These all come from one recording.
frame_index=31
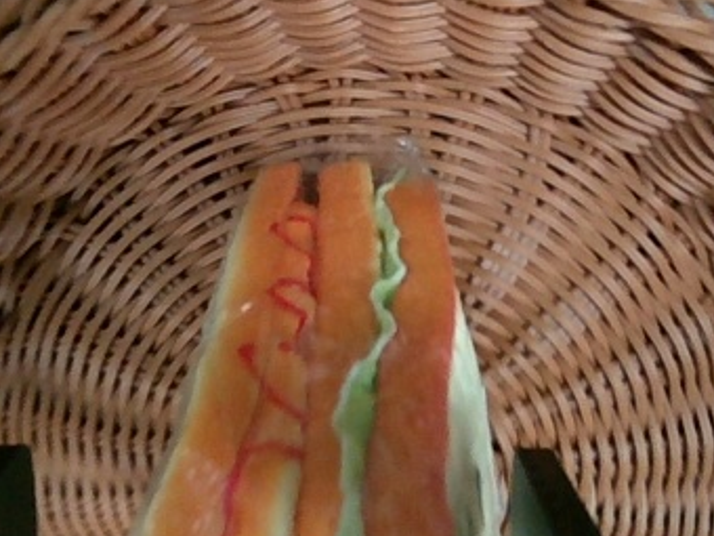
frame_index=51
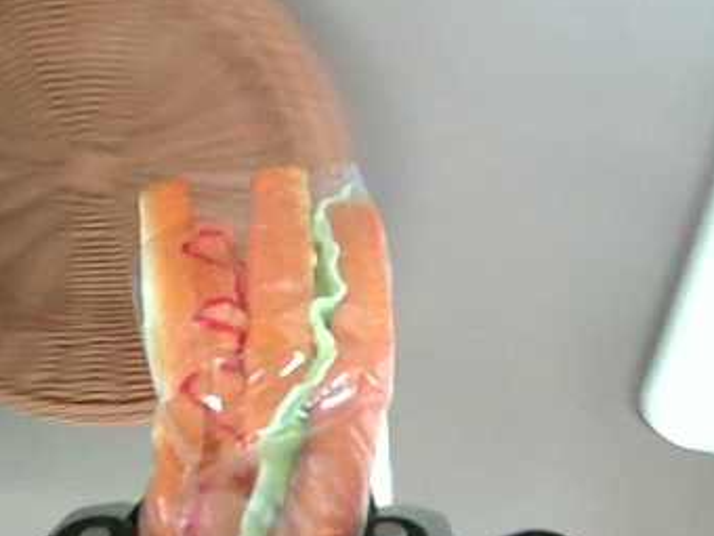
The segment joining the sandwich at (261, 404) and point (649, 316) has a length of 0.452m.
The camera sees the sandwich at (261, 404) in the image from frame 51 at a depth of 0.121m.
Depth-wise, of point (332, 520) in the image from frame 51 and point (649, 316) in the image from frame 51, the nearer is point (332, 520) in the image from frame 51.
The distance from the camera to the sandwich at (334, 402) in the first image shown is 0.138m.
